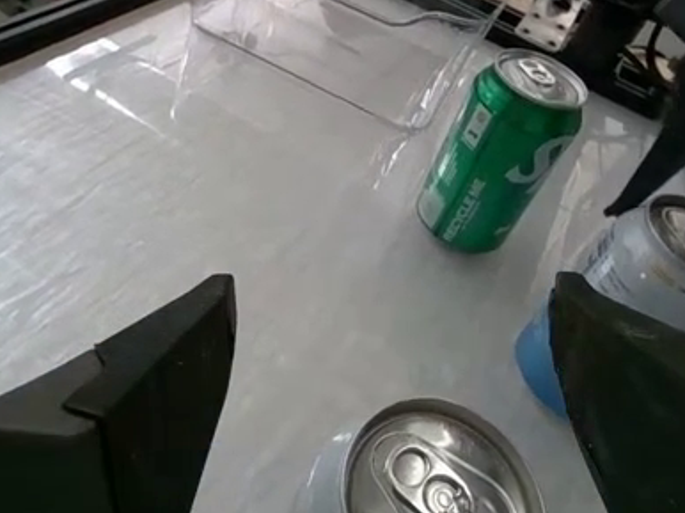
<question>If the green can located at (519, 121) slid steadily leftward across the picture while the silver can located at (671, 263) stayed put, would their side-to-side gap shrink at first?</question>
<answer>no</answer>
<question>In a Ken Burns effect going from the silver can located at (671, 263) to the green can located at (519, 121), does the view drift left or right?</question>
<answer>left</answer>
